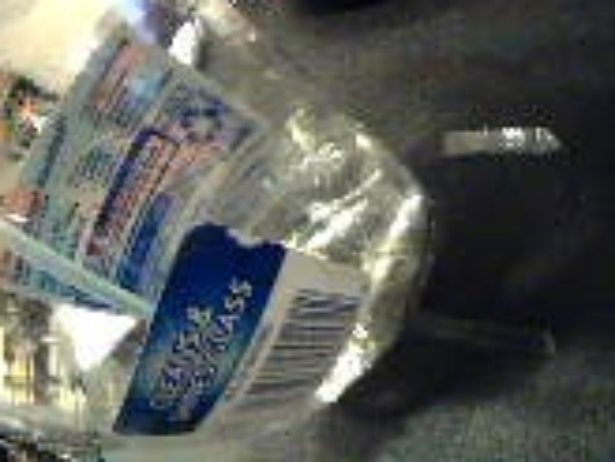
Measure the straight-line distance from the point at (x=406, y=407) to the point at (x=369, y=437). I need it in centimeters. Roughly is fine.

2

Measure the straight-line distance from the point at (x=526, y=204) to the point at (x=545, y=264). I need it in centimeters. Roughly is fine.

2

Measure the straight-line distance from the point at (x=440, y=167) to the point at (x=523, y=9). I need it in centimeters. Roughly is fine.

11

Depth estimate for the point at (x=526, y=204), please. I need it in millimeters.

86

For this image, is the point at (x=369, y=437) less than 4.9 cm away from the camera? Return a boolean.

false

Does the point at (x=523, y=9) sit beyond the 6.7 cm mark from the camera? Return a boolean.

true

